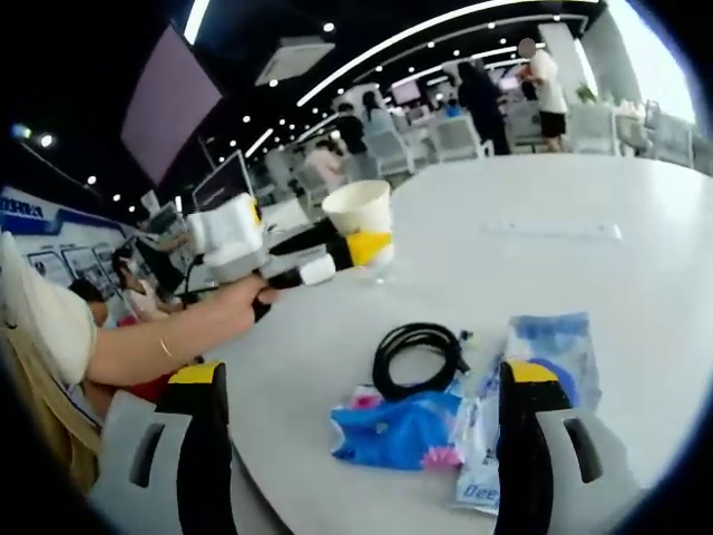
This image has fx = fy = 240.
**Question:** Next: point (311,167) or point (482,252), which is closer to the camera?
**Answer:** point (482,252)

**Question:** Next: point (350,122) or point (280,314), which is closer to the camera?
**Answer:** point (280,314)

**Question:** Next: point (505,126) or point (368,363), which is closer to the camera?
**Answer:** point (368,363)

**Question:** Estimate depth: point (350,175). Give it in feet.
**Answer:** 9

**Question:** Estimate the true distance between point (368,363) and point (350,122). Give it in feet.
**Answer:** 11

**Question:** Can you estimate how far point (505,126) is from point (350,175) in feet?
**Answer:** 6

